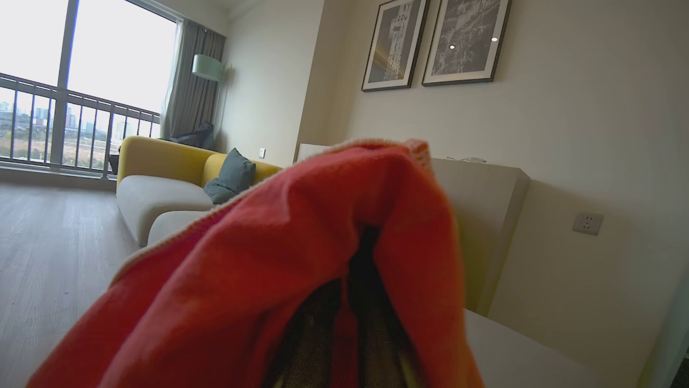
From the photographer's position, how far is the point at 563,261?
3.548ft

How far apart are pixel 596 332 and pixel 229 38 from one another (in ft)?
12.77

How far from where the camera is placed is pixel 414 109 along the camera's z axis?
5.403ft

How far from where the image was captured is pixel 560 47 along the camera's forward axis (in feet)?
3.81

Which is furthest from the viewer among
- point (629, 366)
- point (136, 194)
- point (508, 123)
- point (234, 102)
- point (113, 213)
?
point (234, 102)

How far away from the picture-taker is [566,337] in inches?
41.15

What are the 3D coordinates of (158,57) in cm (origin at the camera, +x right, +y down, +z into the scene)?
(-203.4, -150.6, 286.6)

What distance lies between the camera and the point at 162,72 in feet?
9.60

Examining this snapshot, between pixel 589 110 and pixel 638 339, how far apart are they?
34.82 inches

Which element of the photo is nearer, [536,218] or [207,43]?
[536,218]

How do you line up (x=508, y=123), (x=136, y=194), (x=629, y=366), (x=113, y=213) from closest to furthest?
(x=629, y=366) < (x=508, y=123) < (x=136, y=194) < (x=113, y=213)

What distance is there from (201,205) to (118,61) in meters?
2.37

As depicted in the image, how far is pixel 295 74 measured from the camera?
2119mm

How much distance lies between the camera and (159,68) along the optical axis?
2.90 m

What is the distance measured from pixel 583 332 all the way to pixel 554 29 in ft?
4.29

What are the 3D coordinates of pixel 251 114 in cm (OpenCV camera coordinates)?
(-88.4, -76.6, 255.9)

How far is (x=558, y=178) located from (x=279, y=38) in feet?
7.63

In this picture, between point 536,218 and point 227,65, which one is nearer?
point 536,218

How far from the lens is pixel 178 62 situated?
289.7cm

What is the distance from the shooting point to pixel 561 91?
1146 millimetres

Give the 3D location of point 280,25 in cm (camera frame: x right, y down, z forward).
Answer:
(-56.6, -150.0, 234.9)

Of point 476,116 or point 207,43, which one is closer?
point 476,116

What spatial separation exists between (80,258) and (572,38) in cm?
257.9
